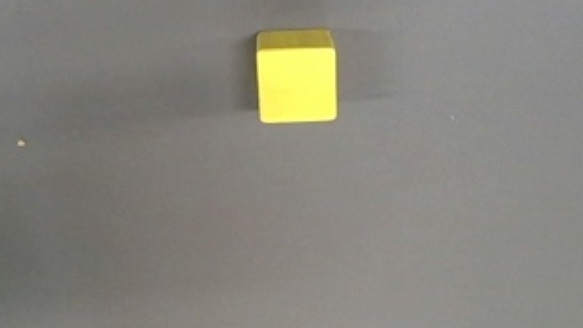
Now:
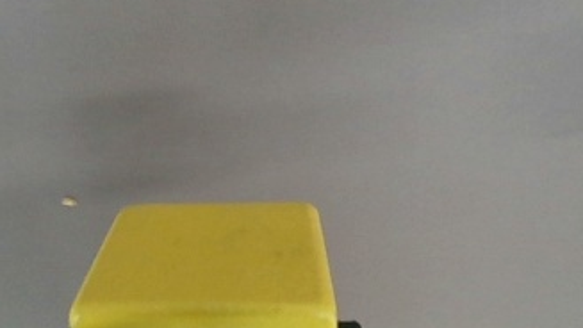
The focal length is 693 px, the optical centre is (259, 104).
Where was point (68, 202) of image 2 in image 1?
[21, 143]
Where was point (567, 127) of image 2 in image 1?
[382, 94]
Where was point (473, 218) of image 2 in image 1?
[319, 160]
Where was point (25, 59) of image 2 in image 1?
out of view
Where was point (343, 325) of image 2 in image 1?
on the gripper
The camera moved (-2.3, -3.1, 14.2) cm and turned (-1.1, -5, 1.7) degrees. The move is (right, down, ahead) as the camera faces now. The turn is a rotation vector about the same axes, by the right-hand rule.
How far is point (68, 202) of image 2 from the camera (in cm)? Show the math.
Same point in image 1: (21, 143)
Lens distortion: small
With the camera's turn undone = (21, 143) rotated by (1.1, 5, -1.7) degrees = (88, 135)
Shift in y = 135 - 202 = -67 px
Pixels from centre = 135 - 104 = 31 px
Depth = (focal length * move down - pixels from centre * move ahead) / shift = (693 * (-3.1) - 31 * 14.2) / (-67) = (-2148.3 - 440.2) / (-67) = -2588.5 / (-67) = 38.6 cm
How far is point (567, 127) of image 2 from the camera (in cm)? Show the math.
Same point in image 1: (382, 94)
Lens distortion: small
With the camera's turn undone = (382, 94) rotated by (1.1, 5, -1.7) degrees = (445, 76)
Shift in x = 445 - 567 = -122 px
Pixels from centre = 445 - 259 = 186 px
Depth = (focal length * move right - pixels from centre * move ahead) / shift = (693 * (-2.3) - 186 * 14.2) / (-122) = (-1593.9 - 2641.2) / (-122) = -4235.1 / (-122) = 34.7 cm
